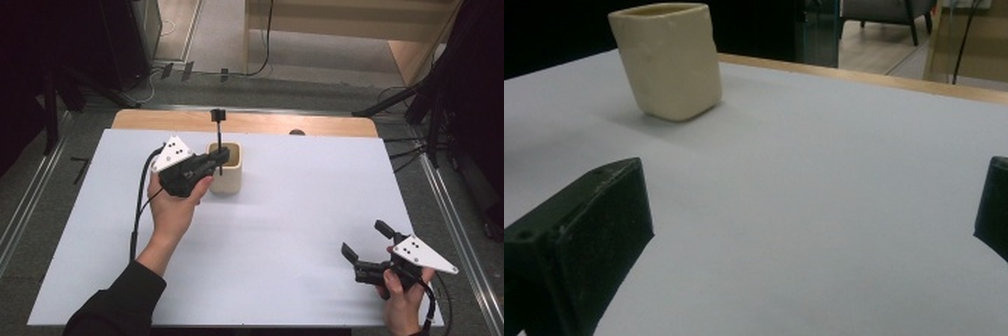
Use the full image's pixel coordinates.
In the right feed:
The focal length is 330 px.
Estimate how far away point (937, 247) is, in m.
0.199
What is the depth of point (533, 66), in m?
0.933
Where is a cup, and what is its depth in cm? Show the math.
Position in the image: (669, 59)
Edge pixels: (626, 70), (716, 53)
Apparent size = sqrt((716 - 626)^2 + (70 - 53)^2) = 92 px
Physical size: about 9.7 cm
Distance = focal length * physical size / apparent size = 330 * 9.7 / 92 = 34.8 cm
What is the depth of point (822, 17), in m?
1.808
